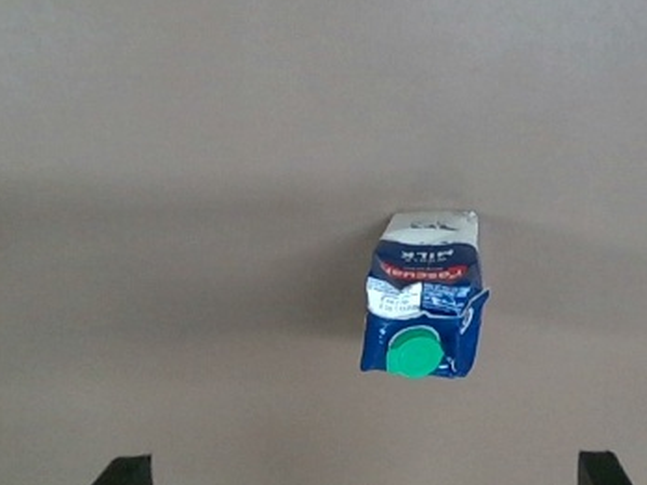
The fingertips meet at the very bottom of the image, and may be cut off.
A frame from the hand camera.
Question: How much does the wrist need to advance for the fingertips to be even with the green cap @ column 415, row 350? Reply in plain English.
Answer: For the fingertips to be even with the green cap @ column 415, row 350, the arm must advance 26.1 cm.

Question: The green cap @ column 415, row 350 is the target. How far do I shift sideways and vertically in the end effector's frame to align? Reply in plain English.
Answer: The sideways and vertical offset from the gripper's axis to the green cap @ column 415, row 350 is 1.4 cm right and 5.9 cm down.

